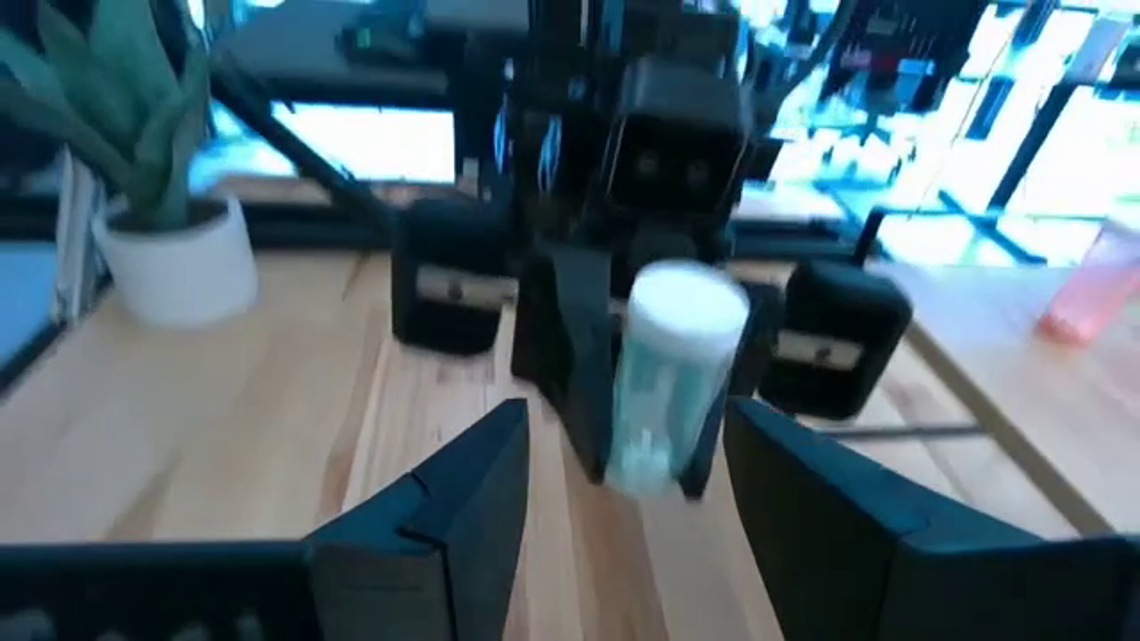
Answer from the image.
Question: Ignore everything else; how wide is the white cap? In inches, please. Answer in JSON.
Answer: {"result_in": 1.0}

